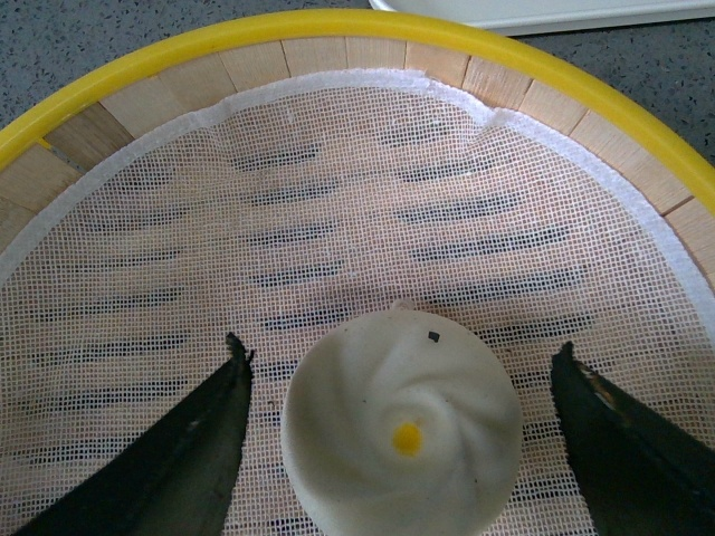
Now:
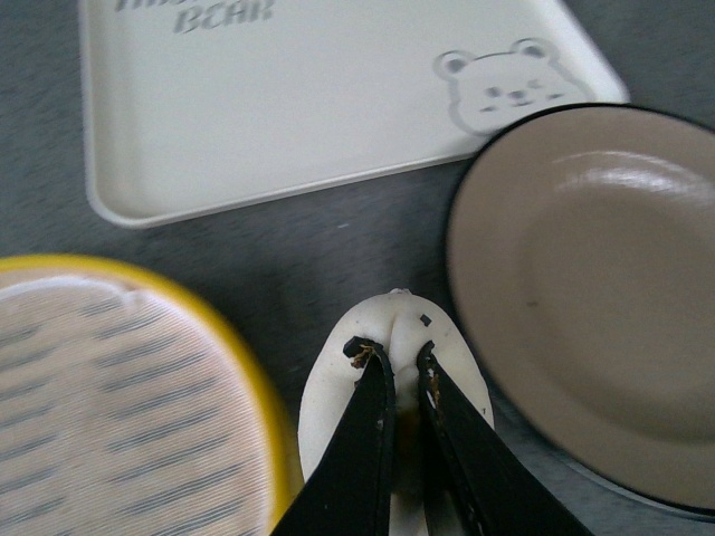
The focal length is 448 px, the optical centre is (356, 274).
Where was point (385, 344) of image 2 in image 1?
moved
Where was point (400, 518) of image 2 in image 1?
moved
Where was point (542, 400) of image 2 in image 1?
out of view
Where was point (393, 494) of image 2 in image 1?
moved
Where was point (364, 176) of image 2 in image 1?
out of view
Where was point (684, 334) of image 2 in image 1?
out of view
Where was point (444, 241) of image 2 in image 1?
out of view
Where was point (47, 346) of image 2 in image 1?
[331, 182]
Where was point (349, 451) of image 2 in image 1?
on the gripper
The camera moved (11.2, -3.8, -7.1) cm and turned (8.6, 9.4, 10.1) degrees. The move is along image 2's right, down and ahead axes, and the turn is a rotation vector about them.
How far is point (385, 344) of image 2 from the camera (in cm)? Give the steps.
Same point in image 1: it moved, so can't triangulate
Depth ≈ 9.8 cm
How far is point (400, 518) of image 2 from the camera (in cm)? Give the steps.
Same point in image 1: it moved, so can't triangulate
Depth ≈ 8.7 cm
